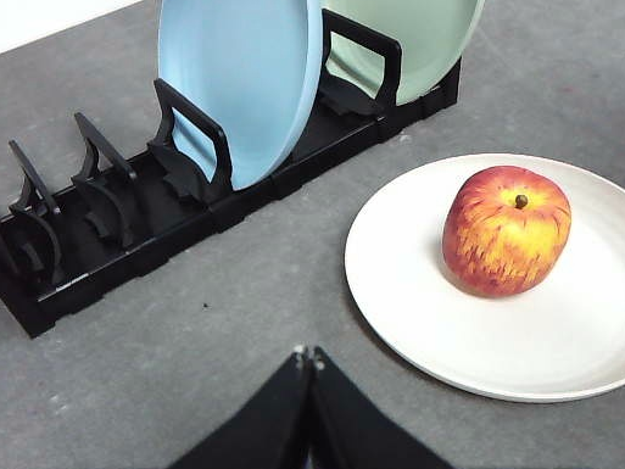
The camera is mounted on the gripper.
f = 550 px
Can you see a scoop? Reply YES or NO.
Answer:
NO
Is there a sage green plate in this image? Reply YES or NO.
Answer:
YES
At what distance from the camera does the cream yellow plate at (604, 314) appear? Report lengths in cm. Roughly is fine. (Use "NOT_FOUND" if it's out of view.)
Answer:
33 cm
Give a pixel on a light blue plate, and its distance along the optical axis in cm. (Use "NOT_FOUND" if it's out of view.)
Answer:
(236, 63), 43 cm
